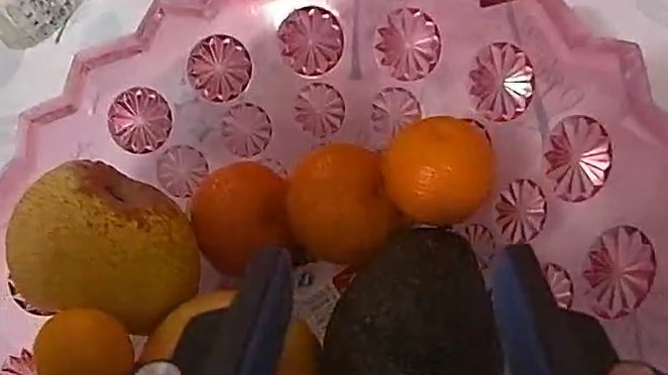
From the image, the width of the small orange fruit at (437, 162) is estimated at 39 mm.
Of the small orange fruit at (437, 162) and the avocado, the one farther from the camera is the small orange fruit.
